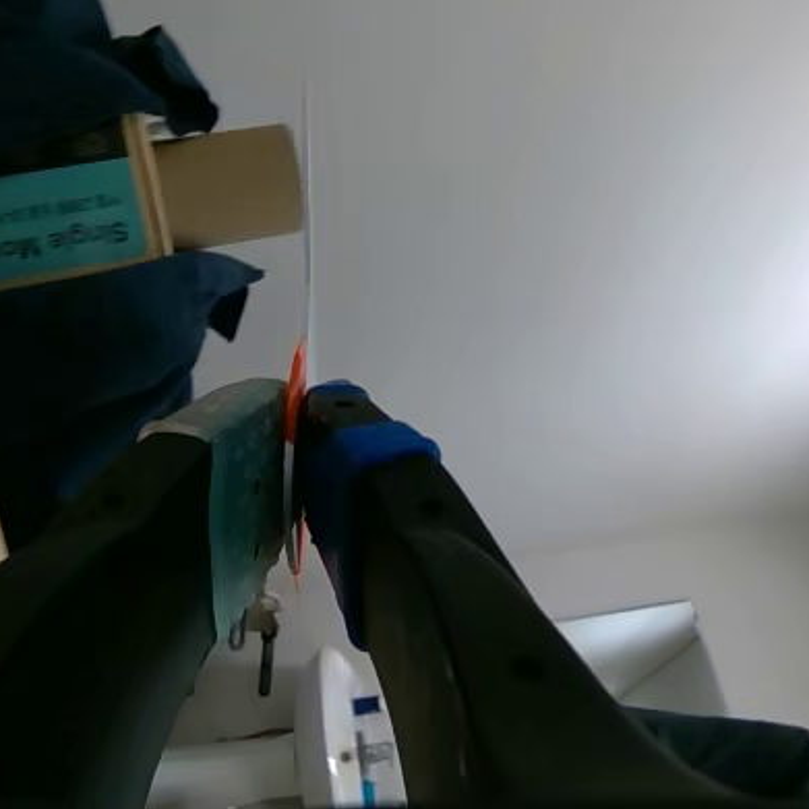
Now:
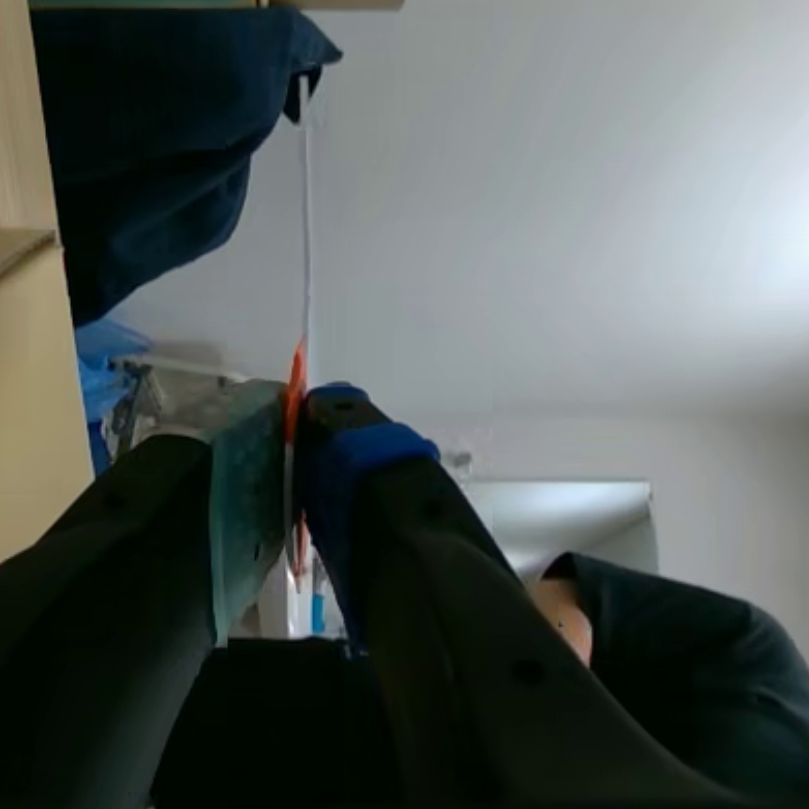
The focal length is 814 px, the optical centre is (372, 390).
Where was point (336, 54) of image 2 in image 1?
[257, 273]
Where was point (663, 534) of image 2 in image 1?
[716, 656]
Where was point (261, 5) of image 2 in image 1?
[166, 254]
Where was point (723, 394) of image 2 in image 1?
[743, 498]
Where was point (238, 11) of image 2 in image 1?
[144, 265]
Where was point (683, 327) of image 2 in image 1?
[685, 441]
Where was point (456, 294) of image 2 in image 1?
[451, 448]
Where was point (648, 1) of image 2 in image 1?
[565, 156]
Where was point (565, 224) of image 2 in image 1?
[541, 365]
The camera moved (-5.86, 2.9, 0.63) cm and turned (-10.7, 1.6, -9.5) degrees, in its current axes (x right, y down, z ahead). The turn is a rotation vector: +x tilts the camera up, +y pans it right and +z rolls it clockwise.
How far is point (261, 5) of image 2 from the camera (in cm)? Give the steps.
Same point in image 1: (166, 254)
Lens distortion: small
Without the rotation = (166, 254) rotated by (10.7, -1.6, 9.5) degrees = (170, 53)
Parallax in x = 170 − 261 = -91 px
Pixels from centre = 170 − 372 = -202 px
Depth = (focal length × move right − pixels from centre × move ahead) ÷ parallax = (814 × (-5.86) − (-202) × 0.63) ÷ (-91) = (-4770.04 − (-127.26)) ÷ (-91) = -4642.78 ÷ (-91) = 51.0 cm
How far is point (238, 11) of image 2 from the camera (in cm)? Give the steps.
Same point in image 1: (144, 265)
Lens distortion: small
Without the rotation = (144, 265) rotated by (10.7, -1.6, 9.5) degrees = (145, 61)
Parallax in x = 145 − 238 = -93 px
Pixels from centre = 145 − 372 = -227 px
Depth = (focal length × move right − pixels from centre × move ahead) ÷ parallax = (814 × (-5.86) − (-227) × 0.63) ÷ (-93) = (-4770.04 − (-143.01)) ÷ (-93) = -4627.03 ÷ (-93) = 49.8 cm
